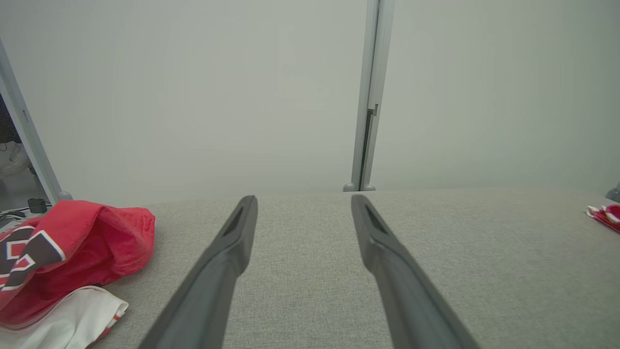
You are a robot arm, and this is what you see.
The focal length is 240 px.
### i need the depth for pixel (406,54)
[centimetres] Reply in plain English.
Along the camera's viewing axis, pixel (406,54) is 64.4cm out.

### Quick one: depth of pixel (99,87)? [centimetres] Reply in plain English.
The z-distance from the camera to pixel (99,87) is 62.6cm.

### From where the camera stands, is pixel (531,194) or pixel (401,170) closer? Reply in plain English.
Looking at pixel (531,194) and pixel (401,170), the camera sits closer to pixel (531,194).

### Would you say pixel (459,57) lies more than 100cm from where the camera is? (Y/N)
N

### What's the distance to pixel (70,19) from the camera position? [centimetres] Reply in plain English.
From the viewpoint of this photo, pixel (70,19) is 54.8cm away.

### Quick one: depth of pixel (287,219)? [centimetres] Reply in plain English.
The estimated depth of pixel (287,219) from the camera is 39.1cm.

